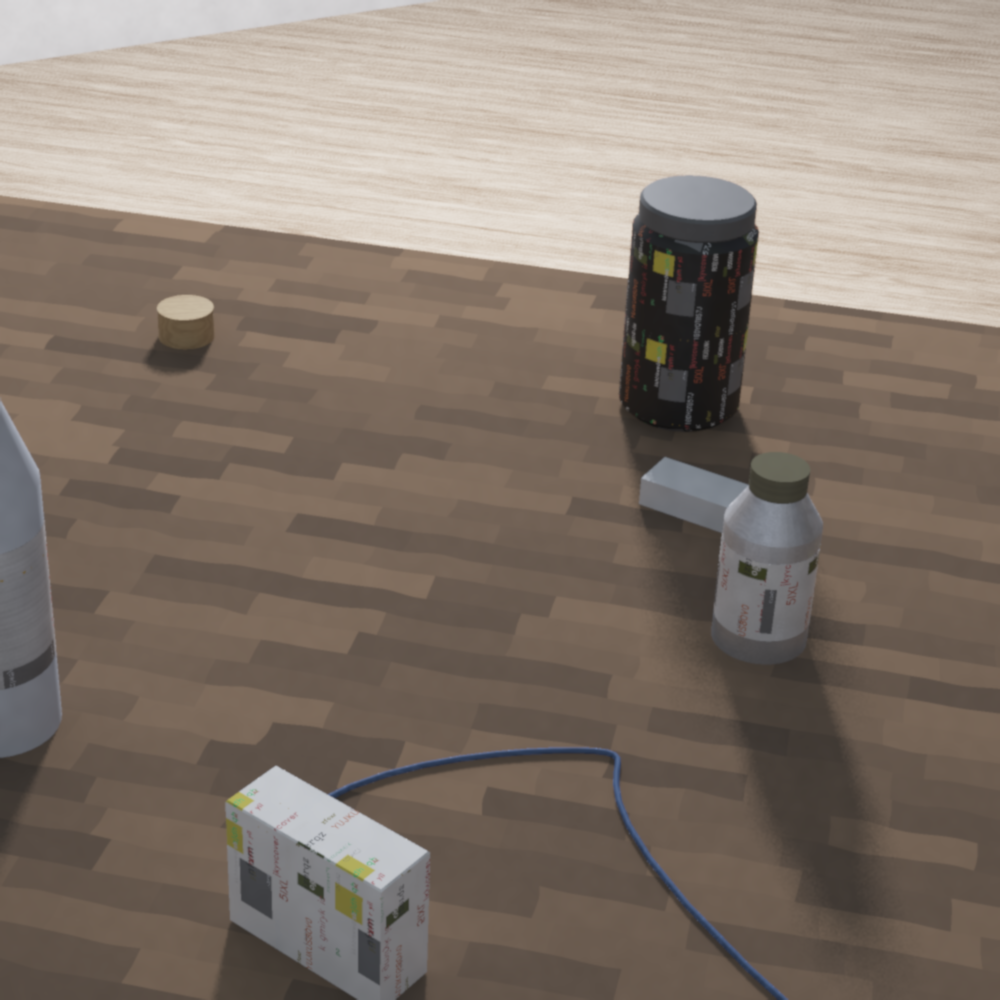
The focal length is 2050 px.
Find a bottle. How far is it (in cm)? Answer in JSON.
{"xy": [768, 564], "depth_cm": 104.2}
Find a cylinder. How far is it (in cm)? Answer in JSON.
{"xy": [185, 322], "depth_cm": 133.8}
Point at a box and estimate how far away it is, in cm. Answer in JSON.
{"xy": [328, 886], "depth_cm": 83.9}
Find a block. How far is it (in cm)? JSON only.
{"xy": [689, 493], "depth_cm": 118.4}
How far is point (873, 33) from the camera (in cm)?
440.4
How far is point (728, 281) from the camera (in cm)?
122.5
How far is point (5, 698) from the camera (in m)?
0.969
